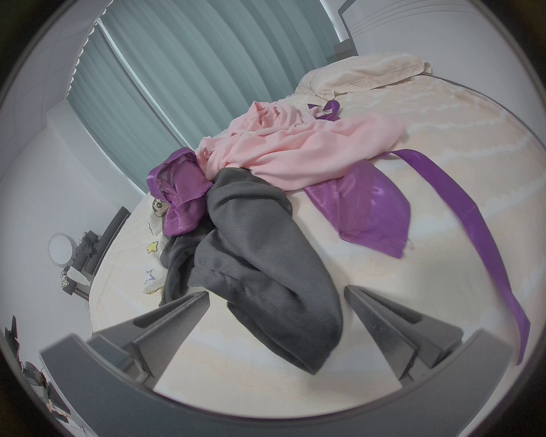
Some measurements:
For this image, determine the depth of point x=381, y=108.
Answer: 20.6cm
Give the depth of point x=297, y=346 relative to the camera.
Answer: 6.8cm
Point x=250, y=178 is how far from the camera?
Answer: 14.2cm
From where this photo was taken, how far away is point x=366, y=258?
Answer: 8.9cm
